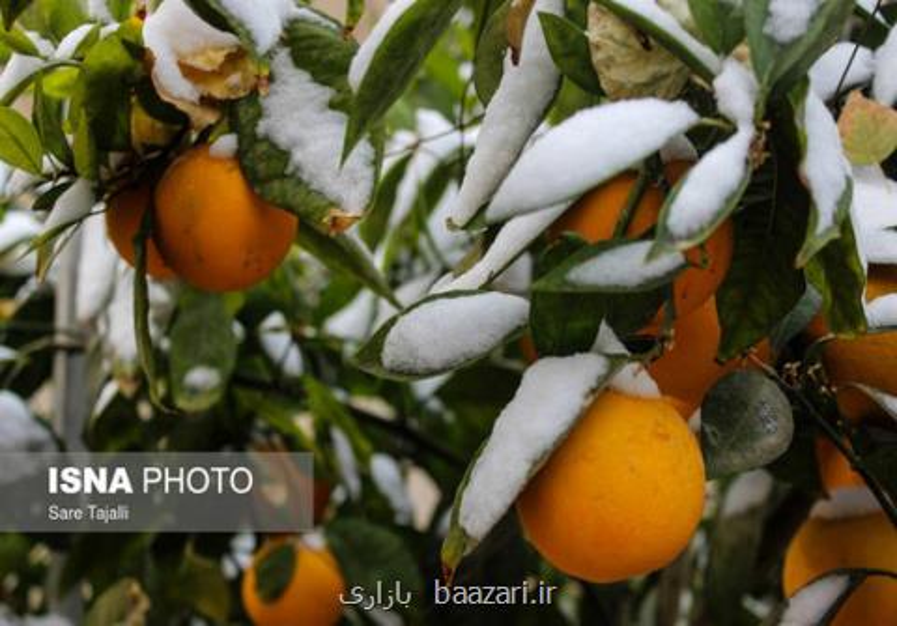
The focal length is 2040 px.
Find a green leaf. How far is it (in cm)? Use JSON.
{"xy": [763, 260], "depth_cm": 86.0}
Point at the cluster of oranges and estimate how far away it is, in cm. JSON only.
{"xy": [202, 225], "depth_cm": 99.8}
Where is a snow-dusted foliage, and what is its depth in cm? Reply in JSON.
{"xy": [527, 436], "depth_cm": 81.8}
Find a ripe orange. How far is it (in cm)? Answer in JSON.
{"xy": [617, 492], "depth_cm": 82.2}
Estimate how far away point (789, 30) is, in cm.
76.5
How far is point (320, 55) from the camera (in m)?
0.976
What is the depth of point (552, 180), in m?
0.753
